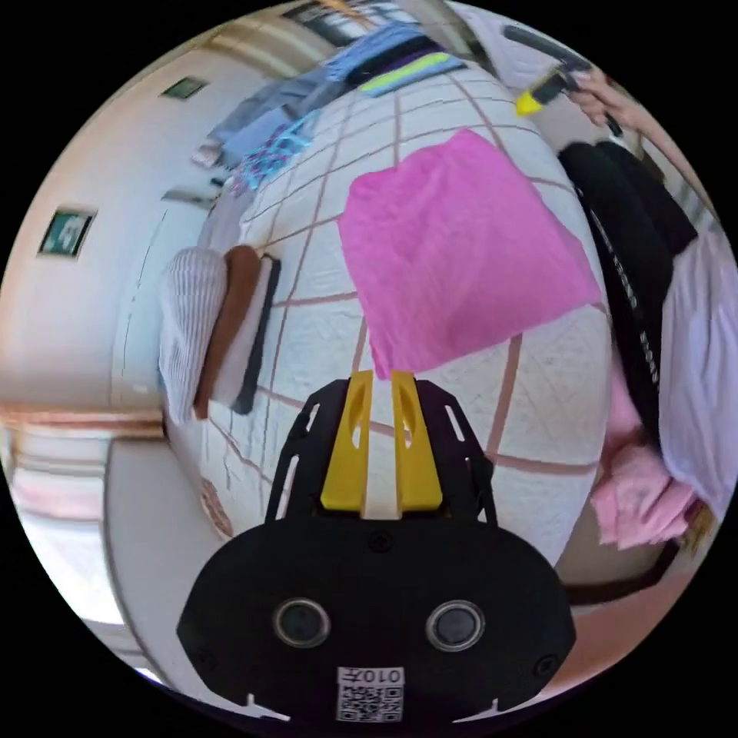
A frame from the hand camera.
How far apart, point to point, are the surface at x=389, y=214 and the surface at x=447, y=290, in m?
0.174 m
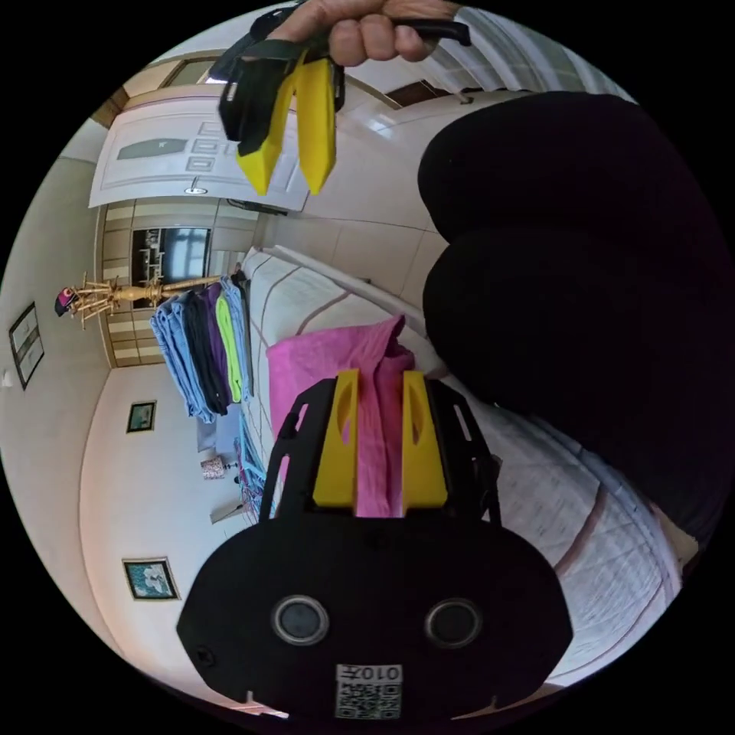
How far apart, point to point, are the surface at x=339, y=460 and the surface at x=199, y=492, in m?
2.944 m
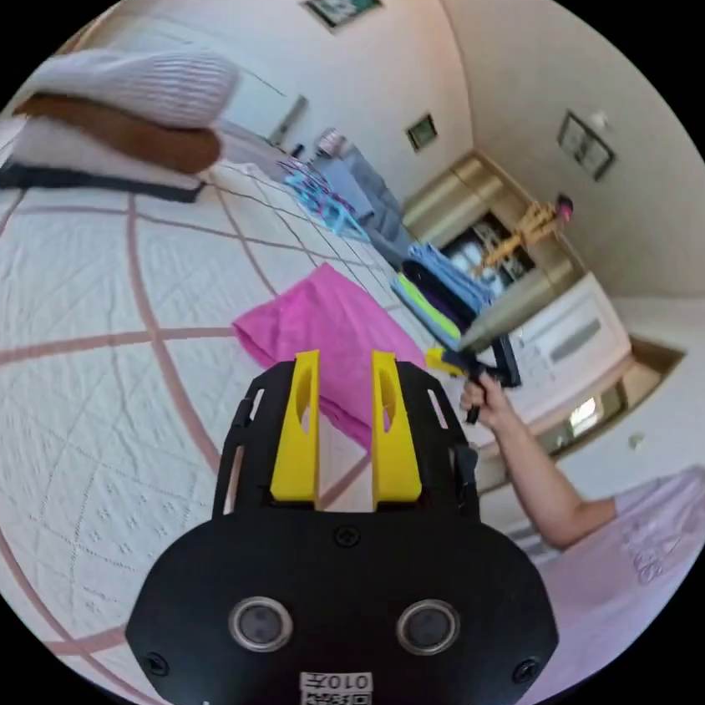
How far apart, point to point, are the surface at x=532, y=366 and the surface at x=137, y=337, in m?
2.886 m
